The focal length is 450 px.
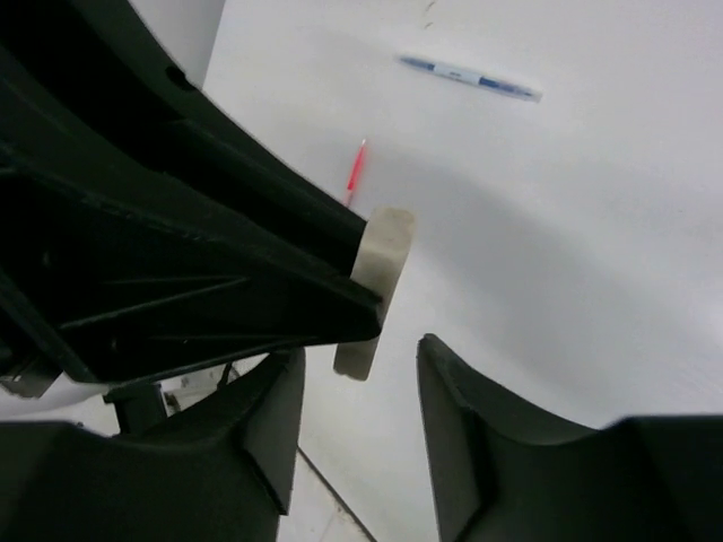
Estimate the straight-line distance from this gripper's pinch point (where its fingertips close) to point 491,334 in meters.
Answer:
0.24

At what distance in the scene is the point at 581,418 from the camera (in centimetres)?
32.4

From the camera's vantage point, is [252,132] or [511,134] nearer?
[511,134]

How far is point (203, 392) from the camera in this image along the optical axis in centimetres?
57.1

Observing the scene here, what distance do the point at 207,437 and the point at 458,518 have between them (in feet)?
0.16

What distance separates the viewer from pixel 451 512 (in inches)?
3.54

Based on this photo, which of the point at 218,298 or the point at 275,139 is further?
the point at 275,139

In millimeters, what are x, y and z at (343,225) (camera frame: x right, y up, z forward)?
(-7, 15, 126)

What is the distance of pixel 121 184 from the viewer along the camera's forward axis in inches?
3.63

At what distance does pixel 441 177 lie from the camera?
39.6 cm

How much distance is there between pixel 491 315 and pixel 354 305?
278 mm

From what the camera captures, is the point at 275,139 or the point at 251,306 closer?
the point at 251,306

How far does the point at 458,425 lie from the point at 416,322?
33.6cm

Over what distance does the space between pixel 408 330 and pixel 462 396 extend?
33.4 centimetres

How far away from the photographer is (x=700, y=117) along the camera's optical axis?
276mm

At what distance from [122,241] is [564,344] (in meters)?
0.31

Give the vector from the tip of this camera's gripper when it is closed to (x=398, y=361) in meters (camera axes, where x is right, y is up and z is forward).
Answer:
(0.030, -0.061, 0.280)

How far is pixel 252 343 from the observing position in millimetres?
120

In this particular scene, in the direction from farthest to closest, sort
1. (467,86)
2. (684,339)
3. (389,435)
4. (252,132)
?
(252,132)
(389,435)
(467,86)
(684,339)

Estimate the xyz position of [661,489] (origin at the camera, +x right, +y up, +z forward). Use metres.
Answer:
(0.021, -0.016, 0.032)

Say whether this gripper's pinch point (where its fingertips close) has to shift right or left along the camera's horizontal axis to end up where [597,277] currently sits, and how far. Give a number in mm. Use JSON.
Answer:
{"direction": "right", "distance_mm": 165}

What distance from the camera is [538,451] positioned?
4.5cm

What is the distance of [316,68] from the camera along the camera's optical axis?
0.49 meters

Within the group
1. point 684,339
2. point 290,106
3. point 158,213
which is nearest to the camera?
point 158,213

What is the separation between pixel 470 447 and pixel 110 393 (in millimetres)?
508

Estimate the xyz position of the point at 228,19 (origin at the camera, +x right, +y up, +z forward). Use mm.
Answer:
(-193, 352, 603)

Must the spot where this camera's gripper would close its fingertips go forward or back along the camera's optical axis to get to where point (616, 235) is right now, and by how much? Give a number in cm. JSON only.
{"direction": "forward", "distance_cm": 15.9}
